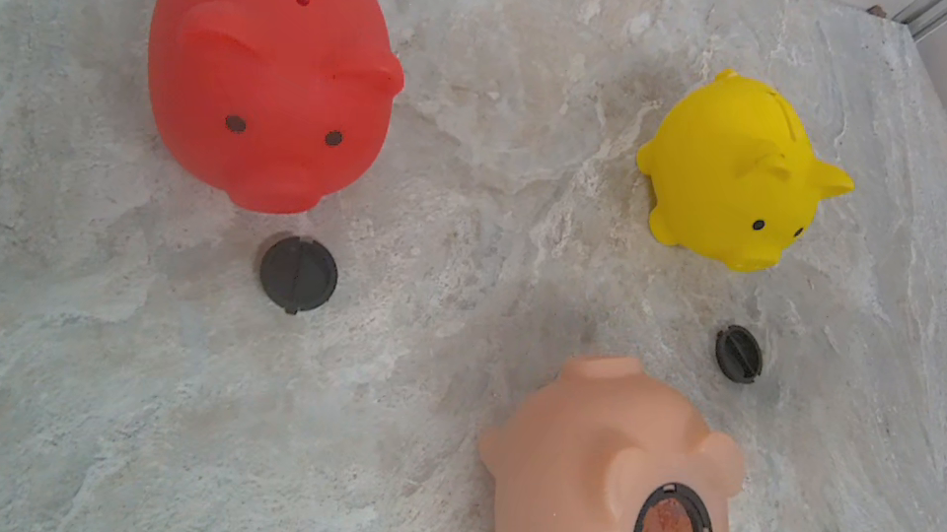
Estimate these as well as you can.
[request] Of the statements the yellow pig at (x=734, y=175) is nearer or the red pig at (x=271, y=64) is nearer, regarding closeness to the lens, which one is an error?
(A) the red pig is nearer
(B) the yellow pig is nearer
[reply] (B) the yellow pig is nearer
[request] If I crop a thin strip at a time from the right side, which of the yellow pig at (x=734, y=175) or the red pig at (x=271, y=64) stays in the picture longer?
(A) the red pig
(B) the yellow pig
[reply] (A) the red pig
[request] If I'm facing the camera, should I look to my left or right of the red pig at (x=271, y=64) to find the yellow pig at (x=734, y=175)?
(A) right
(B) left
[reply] (B) left
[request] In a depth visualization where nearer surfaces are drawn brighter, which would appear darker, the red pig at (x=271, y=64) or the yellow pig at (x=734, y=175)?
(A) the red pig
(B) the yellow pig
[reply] (B) the yellow pig
